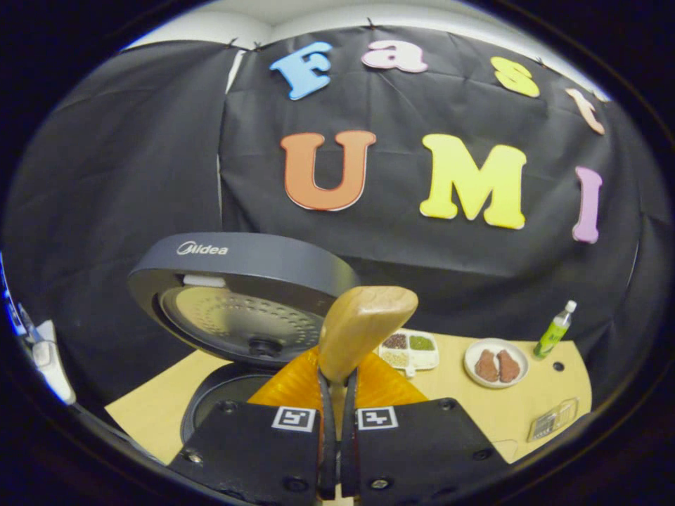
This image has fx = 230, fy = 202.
Estimate depth: the point at (x=214, y=199). Measure in cm. Answer: 68.2 cm
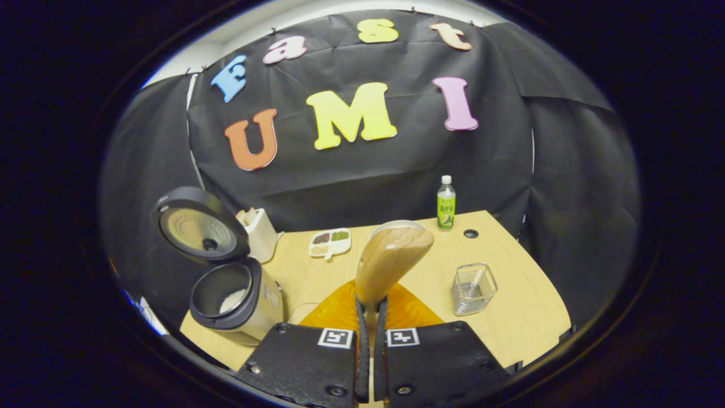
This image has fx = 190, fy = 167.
Estimate depth: the point at (x=255, y=267). Measure in cm. Answer: 33.0 cm
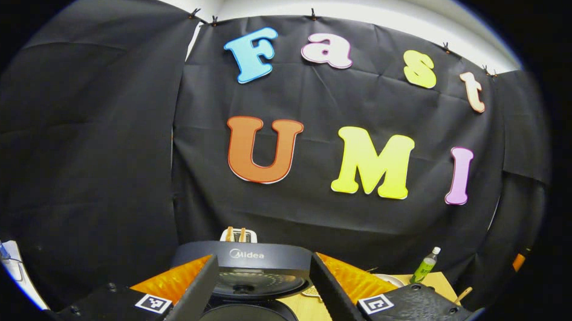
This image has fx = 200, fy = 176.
Estimate depth: the point at (x=180, y=270). Measure in cm. Answer: 9.8 cm
